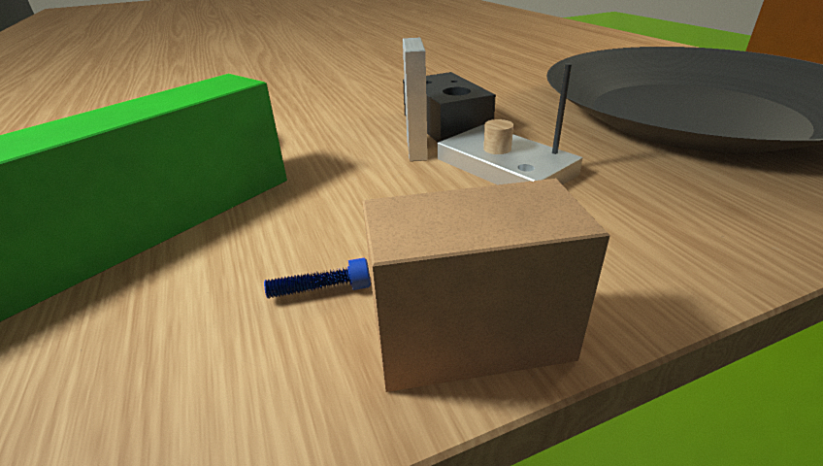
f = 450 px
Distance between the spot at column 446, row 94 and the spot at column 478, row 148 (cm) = 7
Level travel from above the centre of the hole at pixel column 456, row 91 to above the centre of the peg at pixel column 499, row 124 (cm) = 8
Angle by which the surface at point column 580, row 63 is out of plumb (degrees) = 56
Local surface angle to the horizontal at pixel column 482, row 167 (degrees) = 89
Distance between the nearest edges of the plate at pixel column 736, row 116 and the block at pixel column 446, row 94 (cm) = 6
